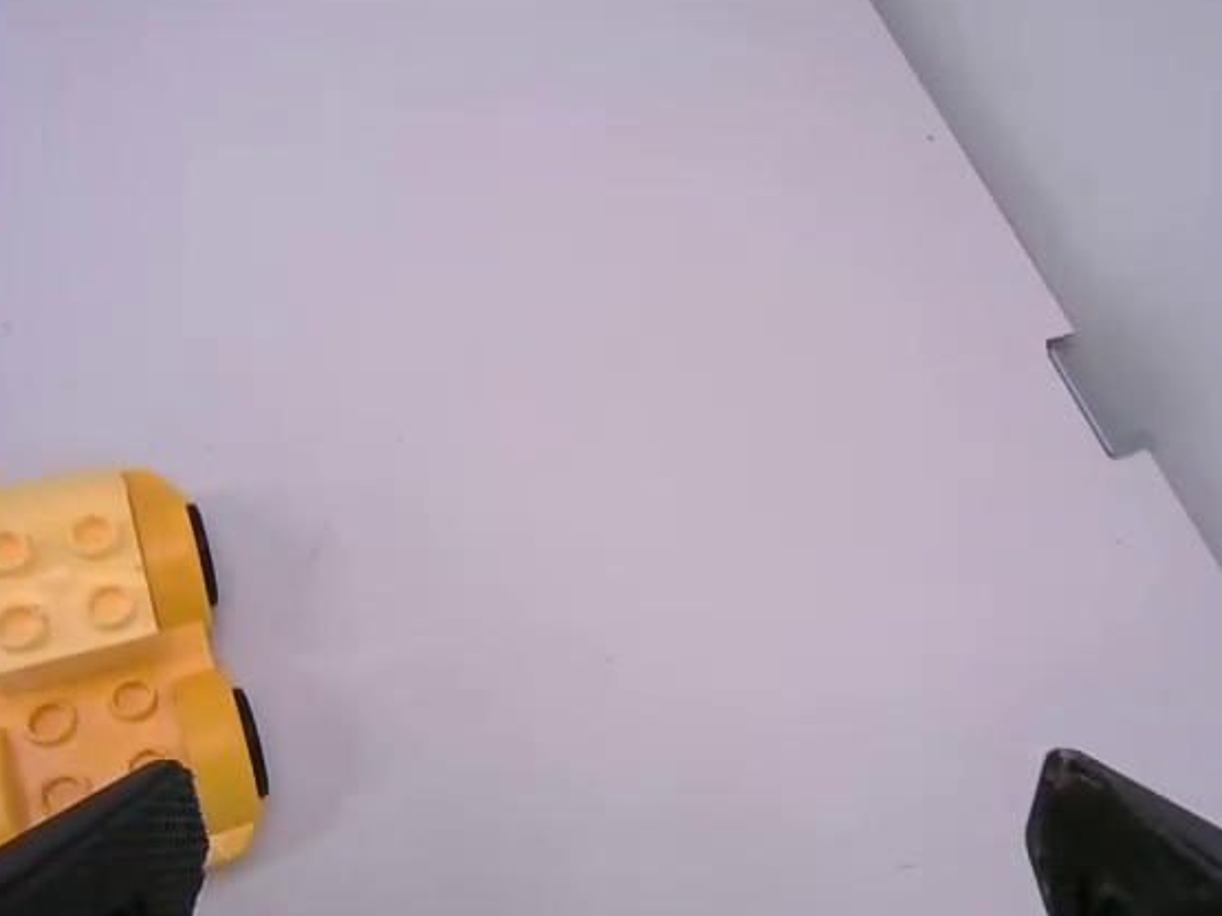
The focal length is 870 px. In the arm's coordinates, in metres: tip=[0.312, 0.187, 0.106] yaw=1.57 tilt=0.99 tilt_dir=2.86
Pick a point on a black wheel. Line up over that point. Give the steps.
Black wheel: pixel (241, 699)
Spot straight below the gripper: (392, 879)
Gap right in the image ≈ -0.042 m
Gap up in the image ≈ 0.037 m
Image right, in the arm's axes = (cos(yaw), sin(yaw)) = (cos(1.57), sin(1.57)) = (0.001, 1.000)
Image up, in the arm's axes = (-sin(yaw), cos(yaw)) = (-1.000, 0.001)
Move = gap right * image right + gap up * image up = -0.042 * (0.001, 1.000) + 0.037 * (-1.000, 0.001) = (-0.037, -0.042) m
Goal = tip + move = (0.312, 0.187) + (-0.037, -0.042) = (0.275, 0.145) m
Distance to move = sqrt((-0.037)^2 + (-0.042)^2) = 0.056 m
Lined up before moving (within 0.02 m)? 0.056 >= 0.02, so no
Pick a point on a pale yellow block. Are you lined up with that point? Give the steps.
Pale yellow block: pixel (49, 549)
Spot straight below the gripper: (392, 879)
Gap right in the image ≈ -0.084 m
Gap up in the image ≈ 0.059 m
Image right, in the arm's axes = (cos(yaw), sin(yaw)) = (cos(1.57), sin(1.57)) = (0.001, 1.000)
Image up, in the arm's axes = (-sin(yaw), cos(yaw)) = (-1.000, 0.001)
Move = gap right * image right + gap up * image up = -0.084 * (0.001, 1.000) + 0.059 * (-1.000, 0.001) = (-0.059, -0.084) m
Goal = tip + move = (0.312, 0.187) + (-0.059, -0.084) = (0.253, 0.103) m
Distance to move = sqrt((-0.059)^2 + (-0.084)^2) = 0.103 m
Lined up (within 0.02 m)? 0.103 >= 0.02, so no
